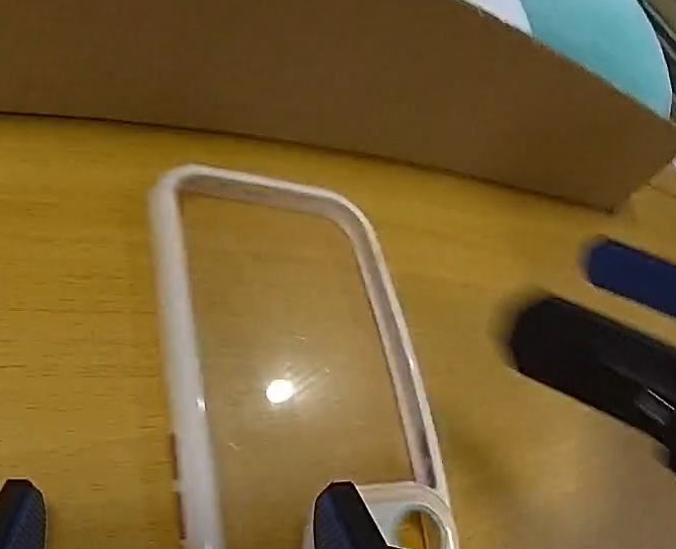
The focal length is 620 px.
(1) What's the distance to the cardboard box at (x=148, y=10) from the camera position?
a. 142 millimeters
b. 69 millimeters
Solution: a.
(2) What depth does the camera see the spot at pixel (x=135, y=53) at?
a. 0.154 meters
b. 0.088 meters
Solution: a.
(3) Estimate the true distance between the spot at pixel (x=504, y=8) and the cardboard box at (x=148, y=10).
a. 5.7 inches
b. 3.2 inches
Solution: a.
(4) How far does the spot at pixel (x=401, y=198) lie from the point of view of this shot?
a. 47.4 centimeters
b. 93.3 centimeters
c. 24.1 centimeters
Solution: c.
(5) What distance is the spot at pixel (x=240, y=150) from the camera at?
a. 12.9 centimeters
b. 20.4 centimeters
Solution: b.
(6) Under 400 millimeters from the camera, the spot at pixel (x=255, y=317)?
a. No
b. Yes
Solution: b.
